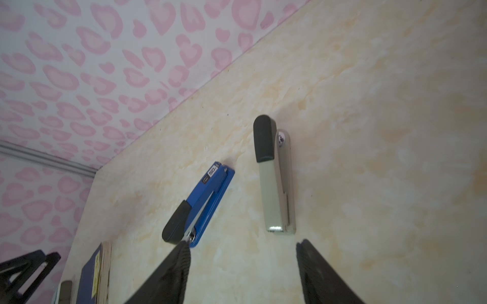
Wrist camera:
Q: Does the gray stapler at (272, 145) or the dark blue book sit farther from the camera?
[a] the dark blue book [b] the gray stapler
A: [a]
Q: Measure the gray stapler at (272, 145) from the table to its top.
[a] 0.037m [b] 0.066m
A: [b]
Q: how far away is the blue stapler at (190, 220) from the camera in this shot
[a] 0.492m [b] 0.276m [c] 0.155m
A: [b]
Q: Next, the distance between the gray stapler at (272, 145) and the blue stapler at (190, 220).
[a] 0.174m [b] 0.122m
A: [a]
